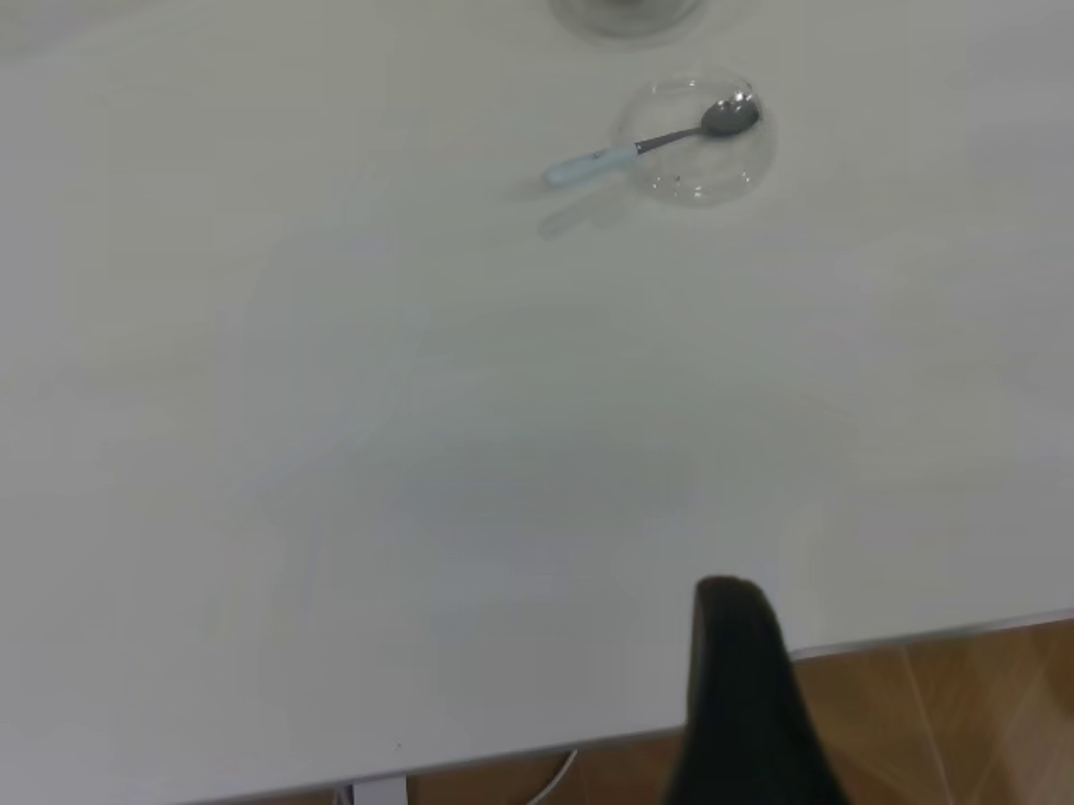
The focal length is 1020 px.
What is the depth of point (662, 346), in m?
0.52
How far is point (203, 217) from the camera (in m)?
0.57
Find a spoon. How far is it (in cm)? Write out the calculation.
Position in the image: (732, 116)
Endpoints: (552, 187), (758, 105)
Size in pixels = sqrt((758 - 552)^2 + (187 - 105)^2) = 222 px
Real size ≈ 12.7 cm
Depth = focal length * real size / size in pixels = 1020 * 12.7 / 222 = 58.4 cm
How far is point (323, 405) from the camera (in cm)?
51.7
